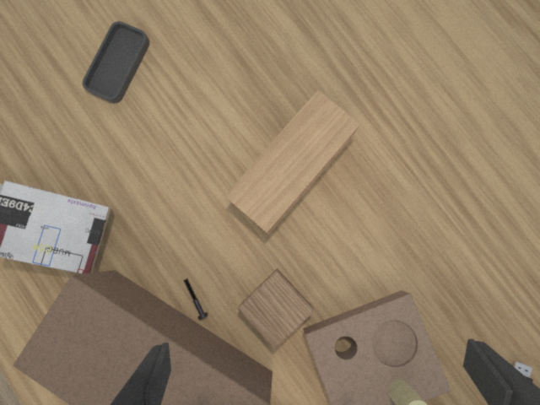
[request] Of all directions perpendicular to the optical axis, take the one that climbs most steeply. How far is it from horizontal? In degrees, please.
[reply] 7°
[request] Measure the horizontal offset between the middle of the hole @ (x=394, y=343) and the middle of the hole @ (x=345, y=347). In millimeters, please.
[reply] 40 mm
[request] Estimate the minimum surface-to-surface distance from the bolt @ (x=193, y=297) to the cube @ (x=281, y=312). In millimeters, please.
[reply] 32 mm
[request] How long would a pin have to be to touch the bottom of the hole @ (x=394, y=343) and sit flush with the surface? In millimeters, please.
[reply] 5 mm
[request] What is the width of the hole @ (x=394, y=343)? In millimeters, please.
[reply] 37 mm
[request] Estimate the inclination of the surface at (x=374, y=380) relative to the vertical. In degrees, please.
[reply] 90°
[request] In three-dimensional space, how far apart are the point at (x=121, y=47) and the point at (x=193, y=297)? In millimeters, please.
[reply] 250 mm
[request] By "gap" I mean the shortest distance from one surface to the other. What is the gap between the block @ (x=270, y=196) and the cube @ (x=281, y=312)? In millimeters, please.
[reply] 31 mm
